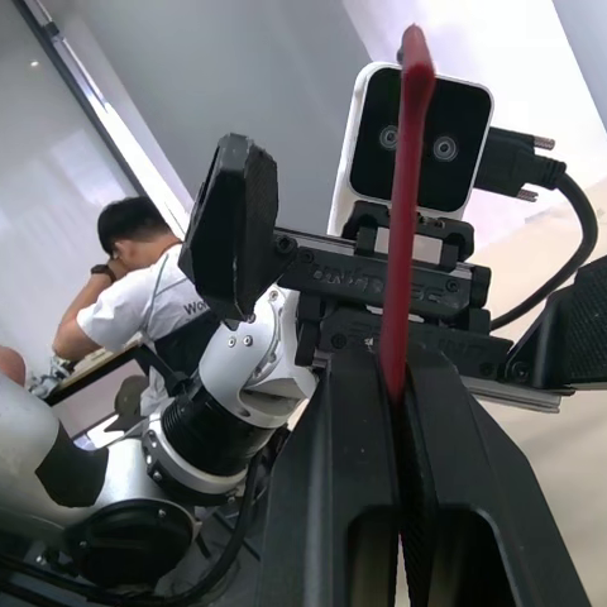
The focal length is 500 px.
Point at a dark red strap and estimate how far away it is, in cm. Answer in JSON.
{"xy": [419, 70], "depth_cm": 5.9}
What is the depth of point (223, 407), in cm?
25.2
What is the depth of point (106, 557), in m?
0.260
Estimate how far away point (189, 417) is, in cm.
26.2
